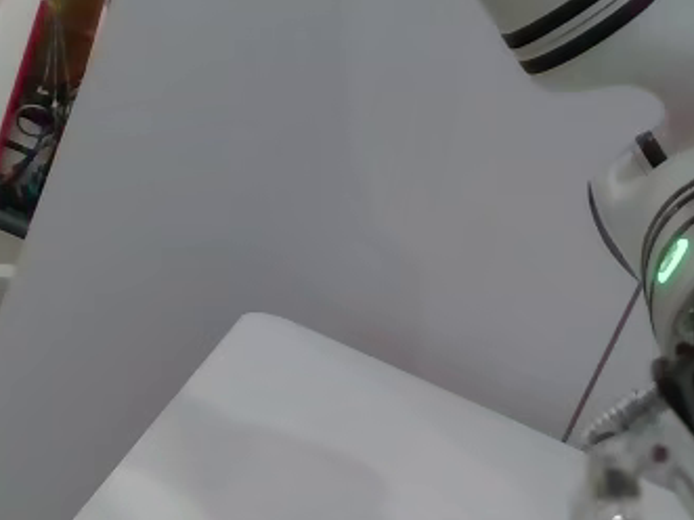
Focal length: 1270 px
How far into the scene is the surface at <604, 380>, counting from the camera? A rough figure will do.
Looks like 30 in.
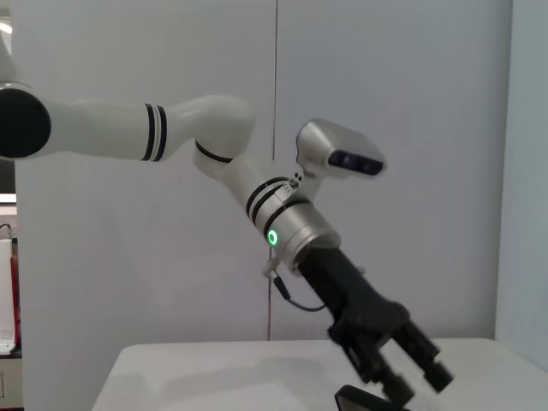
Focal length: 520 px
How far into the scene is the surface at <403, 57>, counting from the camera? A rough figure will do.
Looks like 30 in.
